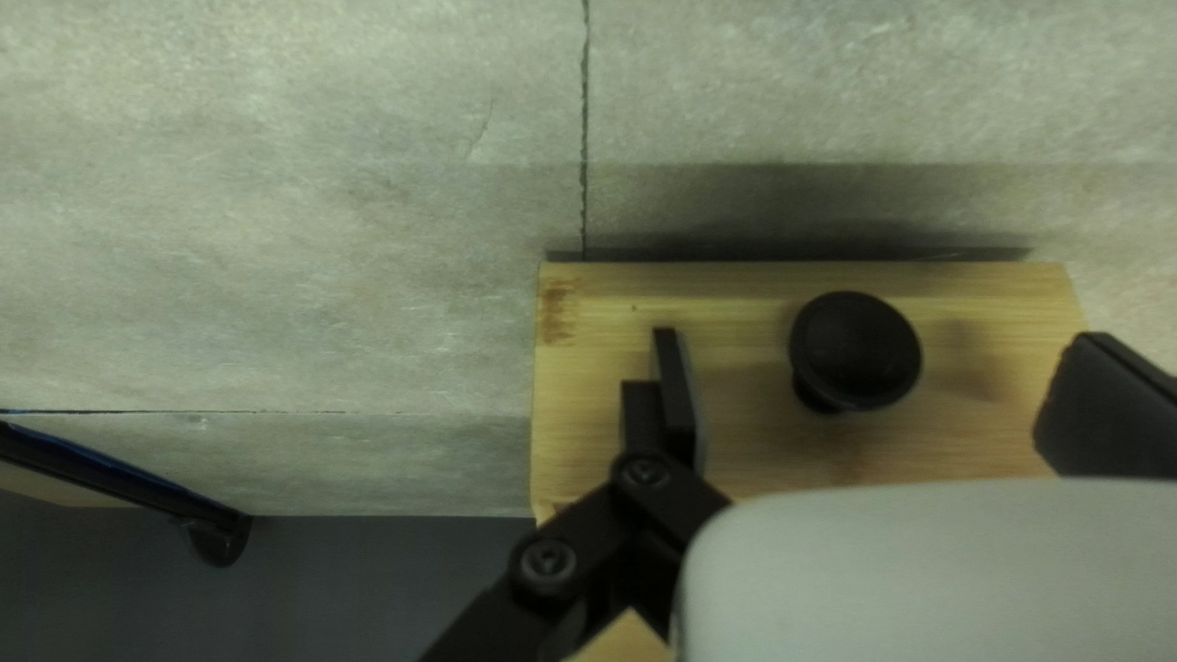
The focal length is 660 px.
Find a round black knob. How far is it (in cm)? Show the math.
Location: (854, 349)
Edges: (789, 358), (919, 343)
Size in the image = √((919 − 789)² + (358 − 343)²) = 131 px
True size ≈ 3.2 cm
Distance = focal length × true size / size in the image = 660 × 3.2 / 131 = 16.1 cm
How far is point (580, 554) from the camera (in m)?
0.097
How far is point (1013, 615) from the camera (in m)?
0.065
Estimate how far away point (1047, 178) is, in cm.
17.1
